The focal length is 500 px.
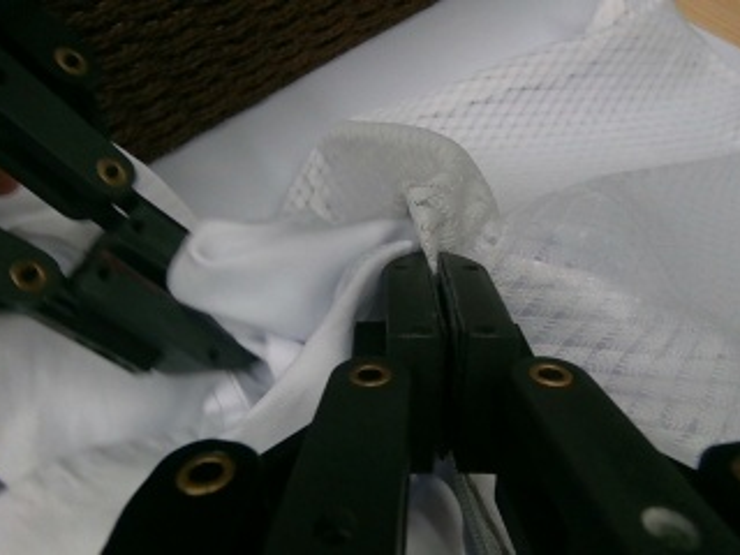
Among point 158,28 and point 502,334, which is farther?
point 158,28

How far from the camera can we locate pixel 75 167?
0.11 meters

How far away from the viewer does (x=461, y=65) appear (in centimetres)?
29.4

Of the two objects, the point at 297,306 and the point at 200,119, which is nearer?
the point at 297,306

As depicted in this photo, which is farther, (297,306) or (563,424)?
(297,306)

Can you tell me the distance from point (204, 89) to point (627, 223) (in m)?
0.22

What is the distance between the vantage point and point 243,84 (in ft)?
0.91

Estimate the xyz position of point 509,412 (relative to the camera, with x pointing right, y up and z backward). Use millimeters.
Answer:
(19, -19, -69)

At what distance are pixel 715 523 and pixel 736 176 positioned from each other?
0.28 metres

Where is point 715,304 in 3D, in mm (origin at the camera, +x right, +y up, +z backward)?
(160, -12, -226)

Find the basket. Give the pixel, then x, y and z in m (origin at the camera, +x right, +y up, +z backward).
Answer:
(223, 45), at (-0.073, 0.116, -0.252)

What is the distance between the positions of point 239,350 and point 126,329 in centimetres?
2.9

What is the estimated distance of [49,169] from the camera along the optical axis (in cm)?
11.2

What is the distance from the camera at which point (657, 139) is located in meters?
0.27

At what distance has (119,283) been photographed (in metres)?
0.13

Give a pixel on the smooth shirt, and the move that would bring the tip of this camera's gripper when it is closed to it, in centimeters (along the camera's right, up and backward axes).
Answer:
(280, 271), offset (-3.4, 0.8, -0.8)

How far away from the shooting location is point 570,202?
239 mm

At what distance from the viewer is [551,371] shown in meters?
0.07

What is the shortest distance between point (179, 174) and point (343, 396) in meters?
0.24
